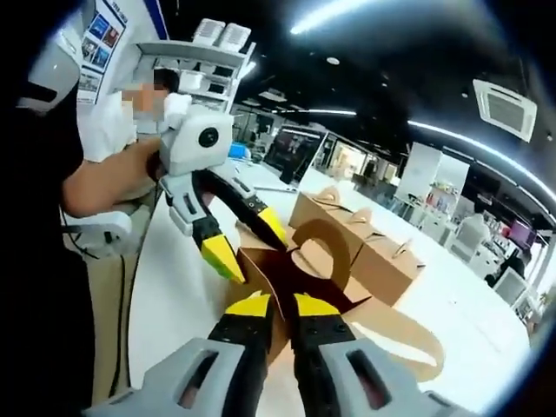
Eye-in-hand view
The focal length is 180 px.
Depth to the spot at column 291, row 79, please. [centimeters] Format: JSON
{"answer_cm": 364.6}
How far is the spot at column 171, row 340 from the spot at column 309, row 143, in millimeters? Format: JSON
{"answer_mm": 715}
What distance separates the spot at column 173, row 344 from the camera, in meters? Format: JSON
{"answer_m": 0.113}
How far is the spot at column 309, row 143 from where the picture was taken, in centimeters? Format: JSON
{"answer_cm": 68.0}
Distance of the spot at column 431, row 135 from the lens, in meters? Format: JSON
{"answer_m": 3.042}
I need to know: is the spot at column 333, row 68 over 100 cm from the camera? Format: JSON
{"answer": true}
